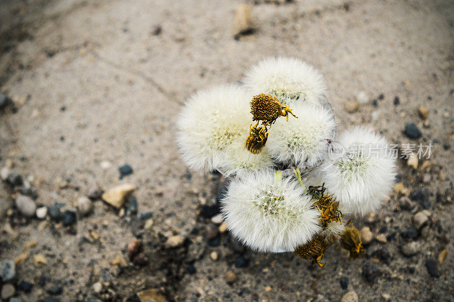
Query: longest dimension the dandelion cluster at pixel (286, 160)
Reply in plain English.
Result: Somewhere around 94 mm.
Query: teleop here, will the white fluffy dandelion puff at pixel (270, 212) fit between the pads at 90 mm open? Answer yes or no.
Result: Yes.
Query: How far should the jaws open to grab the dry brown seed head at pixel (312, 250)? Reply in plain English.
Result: It's about 13 mm across.
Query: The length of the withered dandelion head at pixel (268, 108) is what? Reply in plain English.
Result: I'd guess 19 mm.
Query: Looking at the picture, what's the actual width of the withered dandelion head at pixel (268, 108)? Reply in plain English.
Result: Something like 10 mm.
